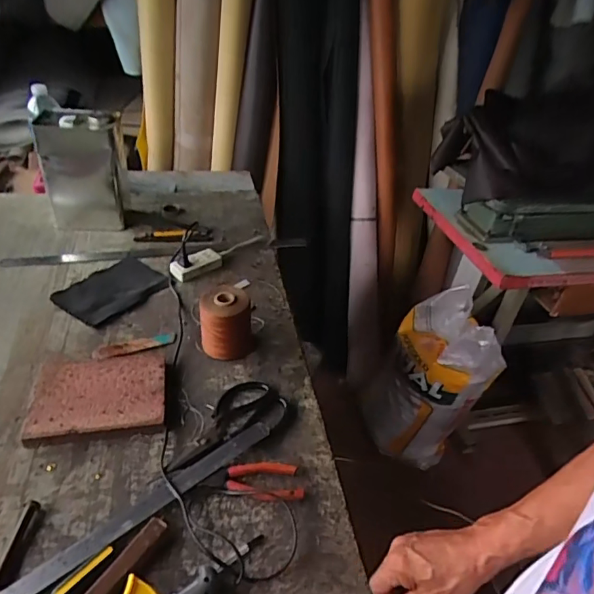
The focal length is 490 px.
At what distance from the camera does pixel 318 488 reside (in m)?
0.649

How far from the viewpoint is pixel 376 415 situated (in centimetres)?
157.5

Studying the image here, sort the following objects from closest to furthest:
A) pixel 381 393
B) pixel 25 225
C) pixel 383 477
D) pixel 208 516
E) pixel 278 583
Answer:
pixel 278 583 → pixel 208 516 → pixel 25 225 → pixel 381 393 → pixel 383 477

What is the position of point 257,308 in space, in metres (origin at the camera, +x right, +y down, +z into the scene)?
(-0.074, 0.022, 0.942)

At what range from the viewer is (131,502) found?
2.006ft

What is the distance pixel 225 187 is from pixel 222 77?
1.875ft

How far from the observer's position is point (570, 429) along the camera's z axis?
186.6 cm

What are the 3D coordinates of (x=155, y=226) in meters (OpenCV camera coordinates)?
(-0.336, -0.167, 1.173)

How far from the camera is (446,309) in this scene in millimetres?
1578

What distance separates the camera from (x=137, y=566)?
54.4cm

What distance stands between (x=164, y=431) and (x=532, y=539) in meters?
0.470

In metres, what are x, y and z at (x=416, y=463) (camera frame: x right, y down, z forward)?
(0.423, 0.587, 1.744)

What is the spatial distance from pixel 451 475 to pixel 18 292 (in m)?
1.535

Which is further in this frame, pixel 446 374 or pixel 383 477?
pixel 383 477

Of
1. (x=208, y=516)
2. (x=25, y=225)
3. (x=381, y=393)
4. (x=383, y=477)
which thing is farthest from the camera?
(x=383, y=477)

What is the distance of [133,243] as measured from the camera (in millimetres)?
1109

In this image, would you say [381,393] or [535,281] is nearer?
[535,281]

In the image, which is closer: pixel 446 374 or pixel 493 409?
pixel 446 374

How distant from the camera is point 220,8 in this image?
1.688 meters

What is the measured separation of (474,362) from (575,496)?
0.951 meters

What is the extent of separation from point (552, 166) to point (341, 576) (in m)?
1.082

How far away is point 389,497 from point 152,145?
1.637m

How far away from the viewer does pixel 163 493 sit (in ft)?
2.019
